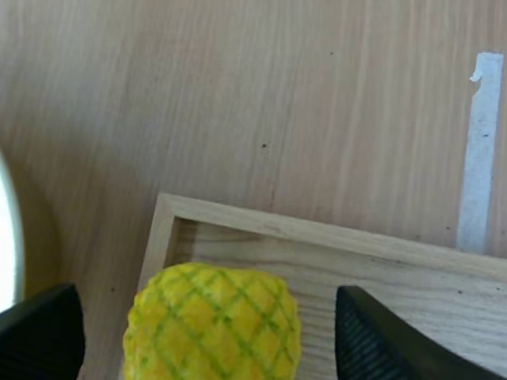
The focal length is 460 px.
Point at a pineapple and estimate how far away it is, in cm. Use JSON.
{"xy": [213, 335], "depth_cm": 12.8}
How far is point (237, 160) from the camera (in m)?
0.202
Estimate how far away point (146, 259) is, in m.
0.174
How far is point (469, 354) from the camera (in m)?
0.178
